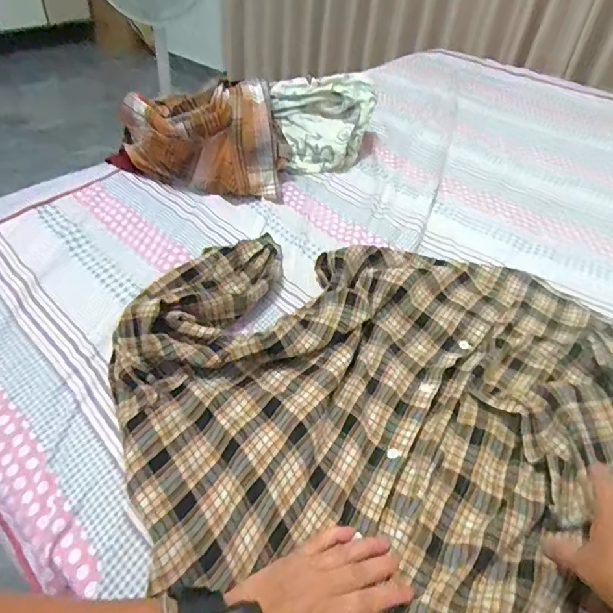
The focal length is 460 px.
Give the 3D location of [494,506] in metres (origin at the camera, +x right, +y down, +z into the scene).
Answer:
(0.177, 0.188, 0.437)

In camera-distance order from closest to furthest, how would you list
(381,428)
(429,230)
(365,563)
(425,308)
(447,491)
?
1. (365,563)
2. (447,491)
3. (381,428)
4. (425,308)
5. (429,230)

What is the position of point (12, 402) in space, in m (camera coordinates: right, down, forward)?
(-0.298, 0.098, 0.471)

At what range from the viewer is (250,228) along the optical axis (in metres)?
0.735

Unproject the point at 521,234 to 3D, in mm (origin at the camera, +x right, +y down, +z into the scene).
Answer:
(369, -123, 799)

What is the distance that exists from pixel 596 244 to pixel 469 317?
0.361 metres

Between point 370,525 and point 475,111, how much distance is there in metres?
1.041

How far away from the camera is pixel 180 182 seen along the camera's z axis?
2.623ft

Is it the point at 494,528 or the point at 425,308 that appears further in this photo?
the point at 425,308

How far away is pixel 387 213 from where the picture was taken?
793 millimetres

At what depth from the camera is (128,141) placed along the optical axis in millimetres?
818

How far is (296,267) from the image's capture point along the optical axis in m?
0.678

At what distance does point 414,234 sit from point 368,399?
348 mm

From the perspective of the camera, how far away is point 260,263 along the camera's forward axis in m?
0.609

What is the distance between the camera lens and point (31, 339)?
0.526m

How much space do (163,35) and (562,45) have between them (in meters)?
1.225

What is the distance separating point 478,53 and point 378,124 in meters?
0.895

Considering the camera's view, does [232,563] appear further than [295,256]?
No

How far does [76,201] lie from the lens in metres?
0.742

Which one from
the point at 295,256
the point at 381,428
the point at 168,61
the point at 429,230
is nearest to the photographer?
the point at 381,428

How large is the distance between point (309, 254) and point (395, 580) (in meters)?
0.447

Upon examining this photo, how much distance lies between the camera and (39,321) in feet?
1.845

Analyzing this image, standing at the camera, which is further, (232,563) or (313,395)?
(313,395)
